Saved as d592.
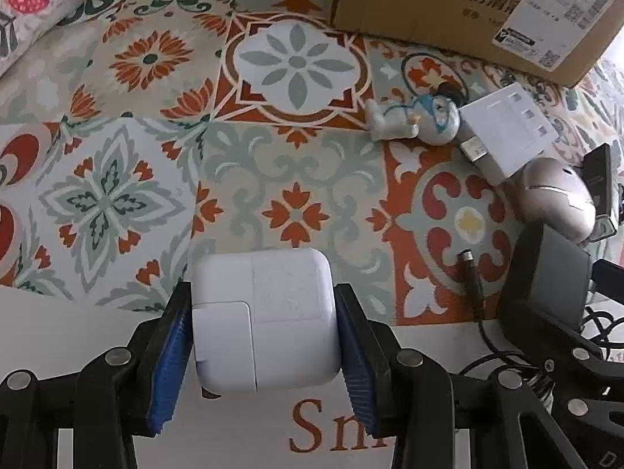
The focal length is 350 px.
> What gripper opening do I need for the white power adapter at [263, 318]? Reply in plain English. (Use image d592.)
Just about 42mm.
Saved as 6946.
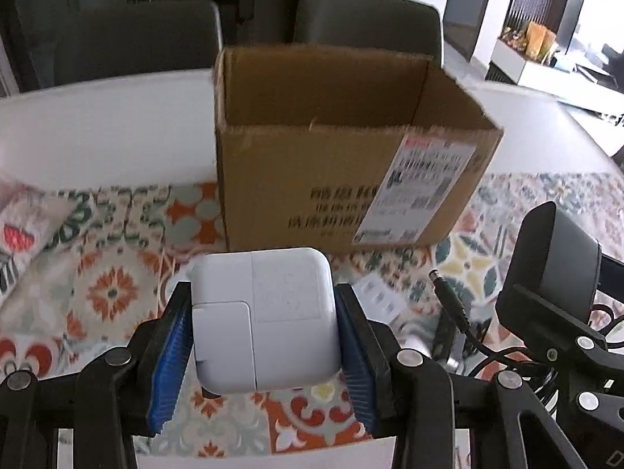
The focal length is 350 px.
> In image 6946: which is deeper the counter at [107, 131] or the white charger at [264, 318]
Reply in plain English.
It's the counter.
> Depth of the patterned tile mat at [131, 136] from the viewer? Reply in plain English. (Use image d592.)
It's 177mm away.
